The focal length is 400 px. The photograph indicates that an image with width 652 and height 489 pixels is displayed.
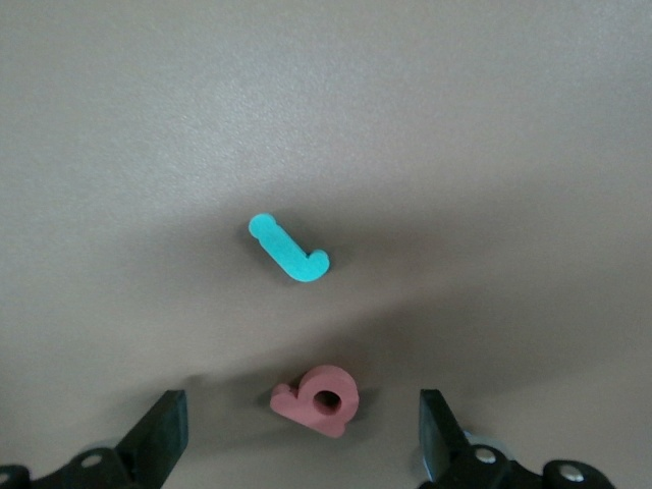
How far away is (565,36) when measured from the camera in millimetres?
149

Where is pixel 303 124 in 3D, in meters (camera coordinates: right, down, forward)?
(-0.010, -0.046, 0.147)

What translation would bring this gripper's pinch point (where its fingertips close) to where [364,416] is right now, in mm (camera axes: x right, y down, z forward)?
(25, 8, 2)

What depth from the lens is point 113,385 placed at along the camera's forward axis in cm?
15.7

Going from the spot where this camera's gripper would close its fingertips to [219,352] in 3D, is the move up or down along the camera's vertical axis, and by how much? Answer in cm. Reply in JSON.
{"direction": "up", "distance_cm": 2.1}

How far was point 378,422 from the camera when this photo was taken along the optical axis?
16.7cm

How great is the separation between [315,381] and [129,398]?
76 millimetres

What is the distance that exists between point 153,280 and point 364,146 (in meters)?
0.10

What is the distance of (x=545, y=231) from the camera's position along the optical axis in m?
0.16

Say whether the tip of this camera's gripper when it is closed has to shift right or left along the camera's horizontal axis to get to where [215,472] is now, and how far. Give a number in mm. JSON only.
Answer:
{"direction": "left", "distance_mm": 38}

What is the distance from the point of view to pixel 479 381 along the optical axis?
16.7 cm

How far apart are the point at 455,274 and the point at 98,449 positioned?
5.25 inches

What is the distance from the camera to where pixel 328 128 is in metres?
0.15

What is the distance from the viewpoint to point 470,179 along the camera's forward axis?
0.15 meters

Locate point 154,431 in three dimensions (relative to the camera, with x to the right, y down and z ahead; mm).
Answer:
(-55, 57, 123)

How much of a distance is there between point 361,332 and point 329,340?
0.52 inches

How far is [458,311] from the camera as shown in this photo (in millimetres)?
162

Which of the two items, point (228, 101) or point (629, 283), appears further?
point (629, 283)

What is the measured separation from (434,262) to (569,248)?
2.25 inches

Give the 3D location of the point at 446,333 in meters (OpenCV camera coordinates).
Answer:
(0.049, 0.035, 0.163)

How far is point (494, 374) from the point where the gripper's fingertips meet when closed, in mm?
81

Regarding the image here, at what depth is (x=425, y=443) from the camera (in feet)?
0.46

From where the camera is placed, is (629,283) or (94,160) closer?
(94,160)

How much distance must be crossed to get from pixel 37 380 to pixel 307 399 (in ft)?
0.35
